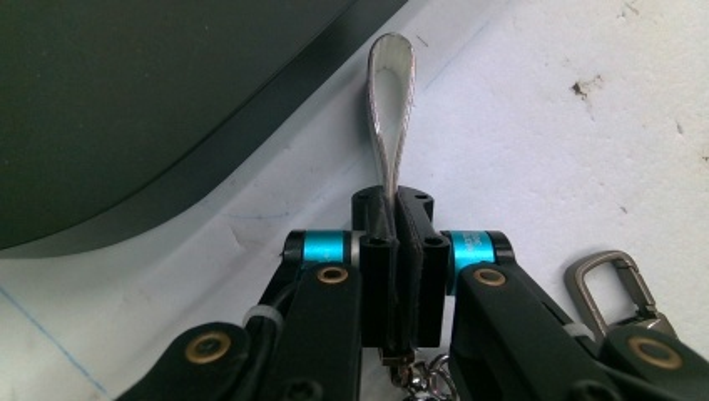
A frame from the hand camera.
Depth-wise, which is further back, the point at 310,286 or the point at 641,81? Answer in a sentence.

The point at 641,81 sits farther back.

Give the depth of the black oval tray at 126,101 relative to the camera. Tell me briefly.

Roughly 0.112 m from the viewpoint.

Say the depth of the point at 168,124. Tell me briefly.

Maybe 0.111 m.

